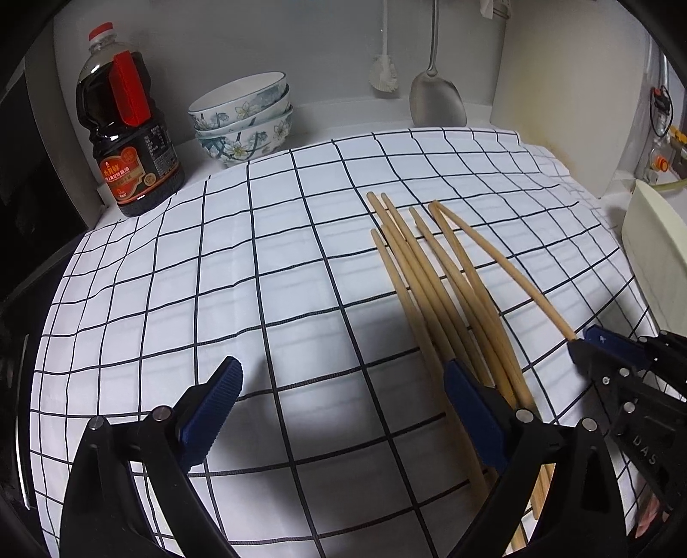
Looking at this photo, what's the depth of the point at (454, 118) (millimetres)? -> It's about 283 millimetres away.
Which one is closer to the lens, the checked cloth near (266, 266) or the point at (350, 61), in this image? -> The checked cloth near (266, 266), it seems.
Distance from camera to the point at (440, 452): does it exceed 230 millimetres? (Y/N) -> N
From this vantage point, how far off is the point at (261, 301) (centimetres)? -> I'd estimate 15.8 centimetres.
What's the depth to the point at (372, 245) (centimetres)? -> Somewhere near 18.5 centimetres.
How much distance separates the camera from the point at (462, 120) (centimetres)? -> The point at (462, 120) sits about 29.1 centimetres away.
